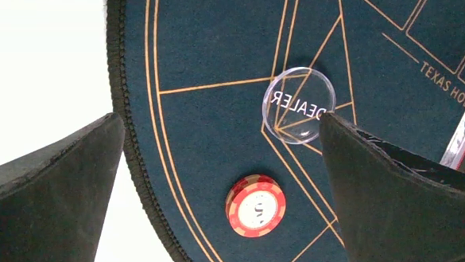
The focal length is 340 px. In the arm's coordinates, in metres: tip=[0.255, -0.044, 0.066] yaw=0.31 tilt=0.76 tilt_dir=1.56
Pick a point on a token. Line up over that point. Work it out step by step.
Token: at (254, 201)
Spot straight below the gripper: (192, 94)
Offset right in the picture ≈ 0.039 m
Offset up in the picture ≈ -0.072 m
Picture right, in the arm's axes = (cos(yaw), sin(yaw)) = (cos(0.31), sin(0.31)) = (0.952, 0.305)
Picture up, in the arm's axes = (-sin(yaw), cos(yaw)) = (-0.305, 0.952)
Move = offset right * picture right + offset up * picture up = 0.039 * (0.952, 0.305) + (-0.072) * (-0.305, 0.952) = (0.059, -0.057) m
New position = tip + move = (0.255, -0.044) + (0.059, -0.057) = (0.314, -0.101) m
Length of the move = sqrt(0.059^2 + (-0.057)^2) = 0.082 m
Already lined up (within 0.02 m)? 0.082 >= 0.02, so no
